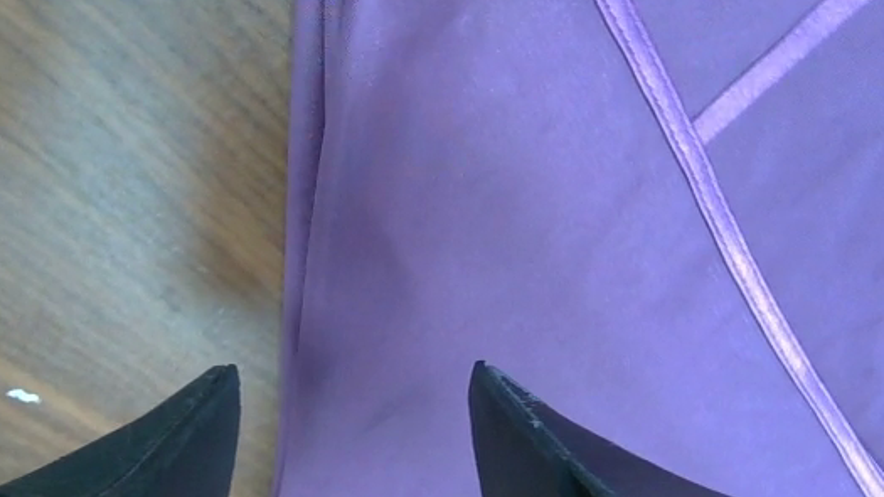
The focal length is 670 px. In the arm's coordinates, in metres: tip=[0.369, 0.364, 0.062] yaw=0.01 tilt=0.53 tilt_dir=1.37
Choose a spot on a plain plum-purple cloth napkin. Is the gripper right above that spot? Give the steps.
Plain plum-purple cloth napkin: at (586, 128)
Where the gripper would land: (335, 308)
Gap right in the picture ≈ 0.068 m
Gap up in the picture ≈ 0.049 m
Picture right, in the arm's axes = (cos(yaw), sin(yaw)) = (cos(0.01), sin(0.01)) = (1.000, 0.010)
Picture up, in the arm's axes = (-sin(yaw), cos(yaw)) = (-0.010, 1.000)
Move = gap right * picture right + gap up * picture up = 0.068 * (1.000, 0.010) + 0.049 * (-0.010, 1.000) = (0.068, 0.050) m
Target = tip + move = (0.369, 0.364) + (0.068, 0.050) = (0.437, 0.414) m
Distance to move = sqrt(0.068^2 + 0.050^2) = 0.084 m
Lined up (within 0.02 m)? 0.084 >= 0.02, so no
